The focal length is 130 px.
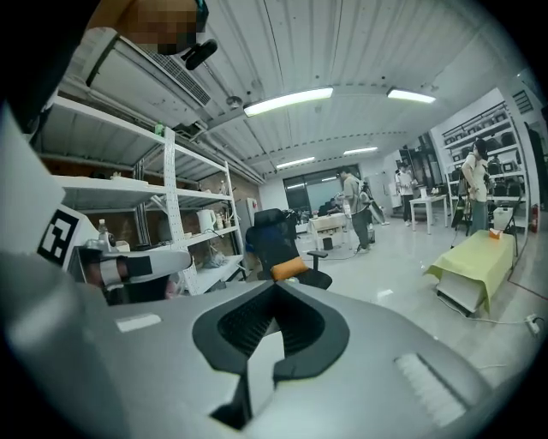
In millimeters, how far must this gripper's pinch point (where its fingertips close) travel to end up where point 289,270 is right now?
1120

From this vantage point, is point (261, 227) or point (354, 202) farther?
point (354, 202)

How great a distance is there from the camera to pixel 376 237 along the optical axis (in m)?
2.57

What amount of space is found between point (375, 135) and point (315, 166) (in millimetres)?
2169

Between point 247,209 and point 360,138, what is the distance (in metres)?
3.65

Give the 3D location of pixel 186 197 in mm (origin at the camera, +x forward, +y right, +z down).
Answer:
(1113, -880, -196)

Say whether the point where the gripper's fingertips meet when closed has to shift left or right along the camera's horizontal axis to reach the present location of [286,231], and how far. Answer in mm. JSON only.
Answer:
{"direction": "right", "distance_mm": 119}

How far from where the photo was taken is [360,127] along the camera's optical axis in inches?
98.30

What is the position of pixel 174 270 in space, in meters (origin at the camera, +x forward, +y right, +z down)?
(0.114, -0.111, 0.058)

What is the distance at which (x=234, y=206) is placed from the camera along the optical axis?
168.0 cm

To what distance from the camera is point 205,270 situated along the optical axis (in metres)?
1.26

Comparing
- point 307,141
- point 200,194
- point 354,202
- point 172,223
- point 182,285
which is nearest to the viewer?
point 172,223

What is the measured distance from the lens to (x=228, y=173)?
5.487 feet

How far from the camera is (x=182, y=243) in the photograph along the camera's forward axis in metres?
0.81

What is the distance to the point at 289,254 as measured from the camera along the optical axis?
127.6 centimetres

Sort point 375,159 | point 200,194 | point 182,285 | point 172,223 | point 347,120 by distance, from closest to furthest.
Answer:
1. point 172,223
2. point 182,285
3. point 200,194
4. point 347,120
5. point 375,159

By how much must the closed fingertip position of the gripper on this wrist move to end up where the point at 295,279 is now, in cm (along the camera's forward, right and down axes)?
(91.5, 17.7, 47.4)

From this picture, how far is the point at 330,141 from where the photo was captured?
310.6 centimetres

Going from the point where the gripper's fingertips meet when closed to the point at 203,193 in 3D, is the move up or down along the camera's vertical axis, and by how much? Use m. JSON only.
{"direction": "up", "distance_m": 0.287}

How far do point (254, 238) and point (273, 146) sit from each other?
9.285 ft

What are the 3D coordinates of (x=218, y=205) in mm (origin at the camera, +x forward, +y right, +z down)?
(2221, -1034, -222)

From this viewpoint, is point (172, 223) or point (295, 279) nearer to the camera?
point (172, 223)

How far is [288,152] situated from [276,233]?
2.91 m

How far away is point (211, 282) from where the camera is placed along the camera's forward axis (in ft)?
3.27

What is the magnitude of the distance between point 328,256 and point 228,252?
195.3cm

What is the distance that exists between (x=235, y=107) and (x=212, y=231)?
74.24 inches

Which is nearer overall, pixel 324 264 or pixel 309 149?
pixel 324 264
